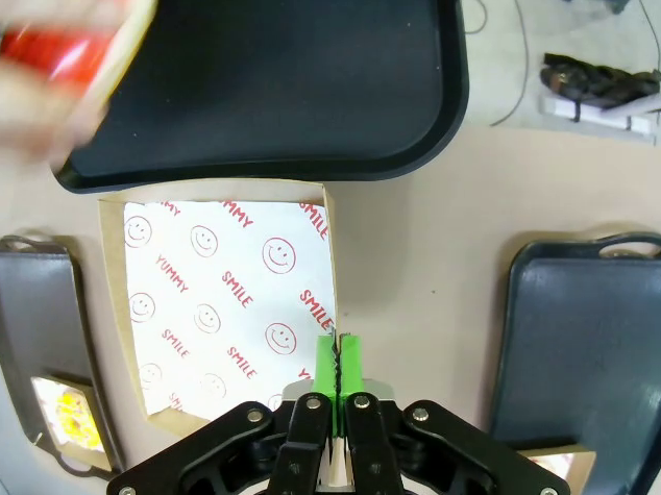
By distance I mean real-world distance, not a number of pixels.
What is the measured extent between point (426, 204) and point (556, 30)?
0.911 feet

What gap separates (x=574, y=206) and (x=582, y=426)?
0.819 ft

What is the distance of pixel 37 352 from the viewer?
18.08 inches

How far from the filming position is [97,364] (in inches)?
17.11

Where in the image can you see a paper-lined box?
(217, 300)

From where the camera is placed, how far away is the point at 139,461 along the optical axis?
45.3 cm

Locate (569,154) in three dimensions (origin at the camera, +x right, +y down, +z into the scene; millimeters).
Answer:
(227, -89, 302)

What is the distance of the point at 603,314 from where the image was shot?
312mm

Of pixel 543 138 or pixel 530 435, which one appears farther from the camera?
pixel 530 435

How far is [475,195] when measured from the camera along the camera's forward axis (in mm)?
325

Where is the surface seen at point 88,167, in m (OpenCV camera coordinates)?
(-0.293, -0.099, 0.386)

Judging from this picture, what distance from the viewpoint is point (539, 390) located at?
1.093 feet

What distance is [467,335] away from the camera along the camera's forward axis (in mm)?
344

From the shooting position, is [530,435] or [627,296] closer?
[627,296]

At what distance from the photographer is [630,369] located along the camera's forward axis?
1.020 ft

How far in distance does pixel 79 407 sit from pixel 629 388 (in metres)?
0.708

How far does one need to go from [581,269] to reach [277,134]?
0.318 meters
